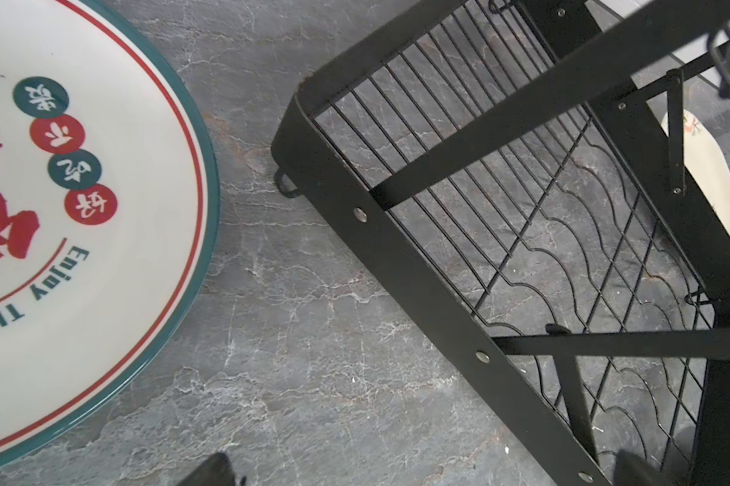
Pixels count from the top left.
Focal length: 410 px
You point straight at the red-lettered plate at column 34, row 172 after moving 0.166 m left and 0.034 m up.
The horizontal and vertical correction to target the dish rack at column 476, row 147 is 0.018 m right and 0.054 m up.
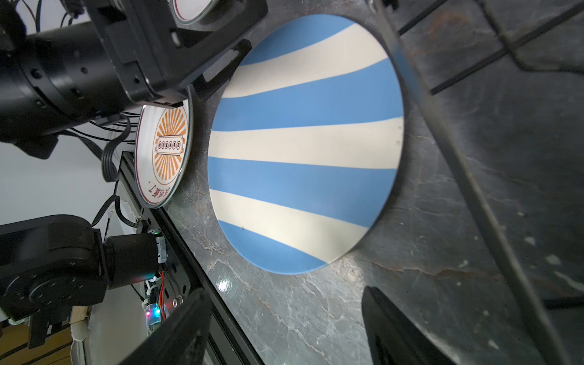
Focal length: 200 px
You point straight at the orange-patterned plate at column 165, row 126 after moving 0.199 m left and 0.010 m up.
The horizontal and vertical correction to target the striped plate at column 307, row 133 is 0.019 m right and 0.047 m up.
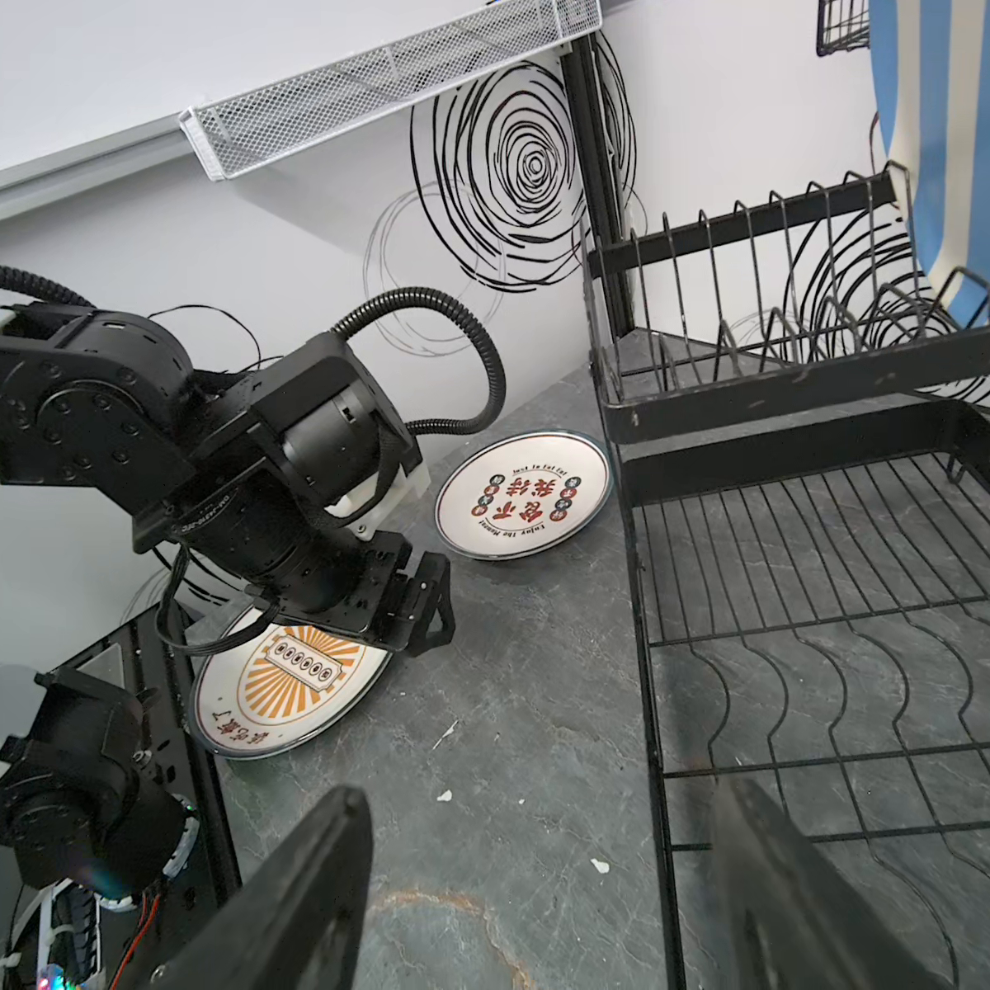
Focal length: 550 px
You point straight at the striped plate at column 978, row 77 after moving 0.199 m right and 0.131 m up.
